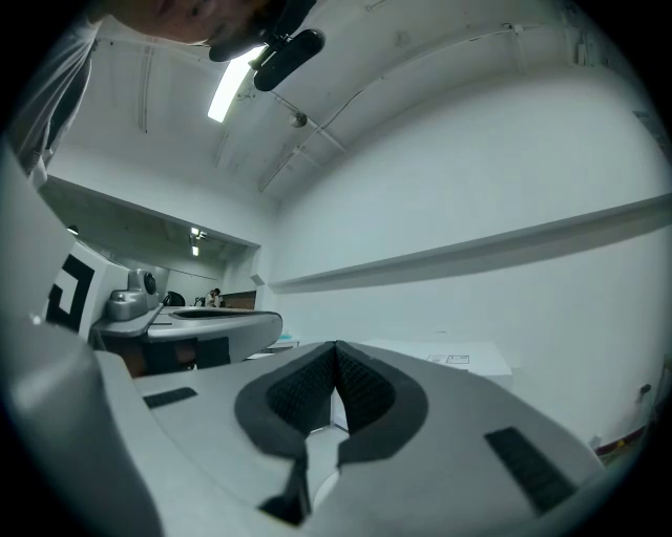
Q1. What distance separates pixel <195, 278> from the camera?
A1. 3453 millimeters

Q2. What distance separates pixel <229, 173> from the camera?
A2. 2126 millimeters

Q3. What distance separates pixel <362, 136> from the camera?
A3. 1557 millimeters

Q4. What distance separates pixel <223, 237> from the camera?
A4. 2168 millimeters

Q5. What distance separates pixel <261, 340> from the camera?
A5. 109 millimeters

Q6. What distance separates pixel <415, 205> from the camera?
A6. 987 millimeters

